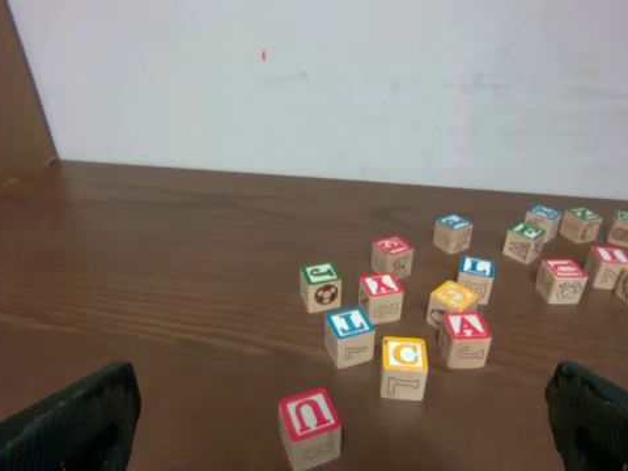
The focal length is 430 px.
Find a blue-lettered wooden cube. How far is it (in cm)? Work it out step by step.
Location: (351, 329)
Opposite edges: (342, 309), (357, 363)
Apparent size = sqrt((357 - 342)**2 + (363 - 309)**2) = 56 px
Real size ~ 4.2 cm
Distance from the camera = focal length * real size / apparent size = 430 * 4.2 / 56 = 32.2 cm
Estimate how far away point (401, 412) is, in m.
0.285
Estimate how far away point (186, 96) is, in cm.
60.3
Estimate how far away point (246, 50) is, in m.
0.562
